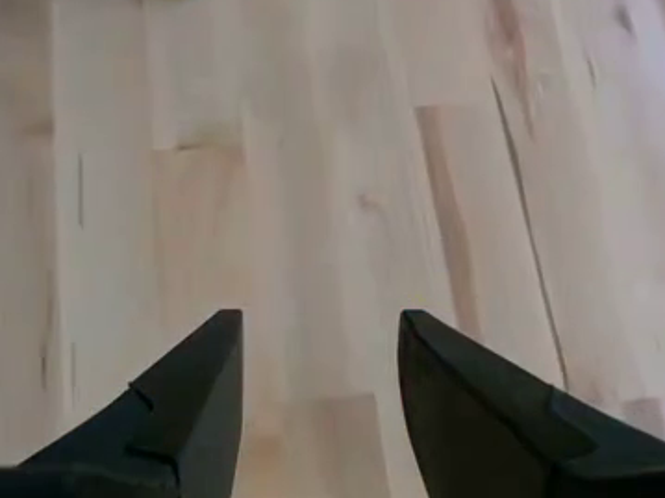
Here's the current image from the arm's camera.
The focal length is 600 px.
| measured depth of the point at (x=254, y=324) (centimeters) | 26.7 |
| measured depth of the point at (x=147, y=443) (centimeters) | 6.1 |
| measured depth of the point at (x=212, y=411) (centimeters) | 7.4 |
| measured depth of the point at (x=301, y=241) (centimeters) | 28.0 |
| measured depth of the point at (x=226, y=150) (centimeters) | 28.6 |
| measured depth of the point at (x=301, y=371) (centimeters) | 26.5 |
